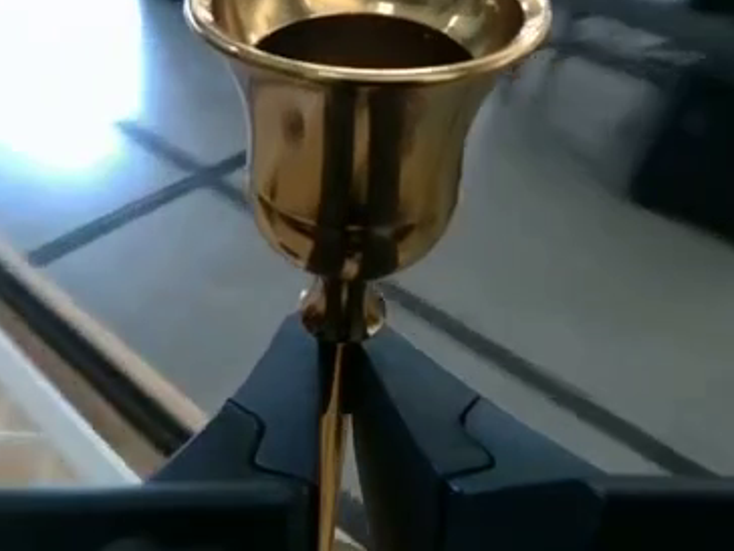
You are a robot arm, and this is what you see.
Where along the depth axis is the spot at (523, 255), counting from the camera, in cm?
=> approx. 212.0 centimetres
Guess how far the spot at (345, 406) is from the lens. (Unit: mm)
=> approx. 99 millimetres
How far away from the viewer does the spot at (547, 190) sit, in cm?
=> approx. 243.7 centimetres
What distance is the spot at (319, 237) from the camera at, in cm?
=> approx. 8.3 centimetres
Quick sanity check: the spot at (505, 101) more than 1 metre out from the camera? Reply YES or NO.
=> YES
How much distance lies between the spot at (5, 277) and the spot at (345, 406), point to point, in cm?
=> approx. 51.2 centimetres
